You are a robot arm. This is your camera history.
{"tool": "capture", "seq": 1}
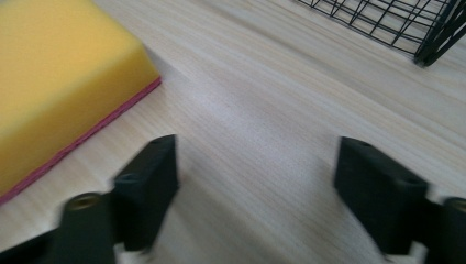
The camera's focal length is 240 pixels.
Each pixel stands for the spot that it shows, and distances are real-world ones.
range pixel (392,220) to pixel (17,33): 15.7 cm.
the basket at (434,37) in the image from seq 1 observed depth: 12.3 cm.
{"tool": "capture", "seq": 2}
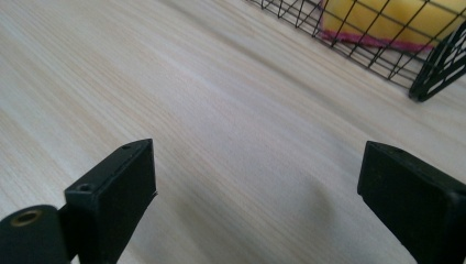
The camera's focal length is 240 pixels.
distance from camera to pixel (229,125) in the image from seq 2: 13.0 cm.
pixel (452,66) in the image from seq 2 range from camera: 11.3 cm.
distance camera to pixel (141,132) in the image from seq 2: 12.8 cm.
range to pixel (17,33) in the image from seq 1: 10.4 cm.
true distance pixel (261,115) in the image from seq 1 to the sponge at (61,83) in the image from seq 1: 8.6 cm.
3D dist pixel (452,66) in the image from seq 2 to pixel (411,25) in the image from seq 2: 3.7 cm.
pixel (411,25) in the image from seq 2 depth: 13.6 cm.
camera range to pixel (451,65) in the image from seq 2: 11.4 cm.
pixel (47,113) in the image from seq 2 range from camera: 13.1 cm.
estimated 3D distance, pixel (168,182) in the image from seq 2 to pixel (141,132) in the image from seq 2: 3.2 cm.
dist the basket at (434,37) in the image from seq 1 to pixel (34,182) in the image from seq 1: 20.7 cm.
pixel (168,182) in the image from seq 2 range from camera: 11.8 cm.
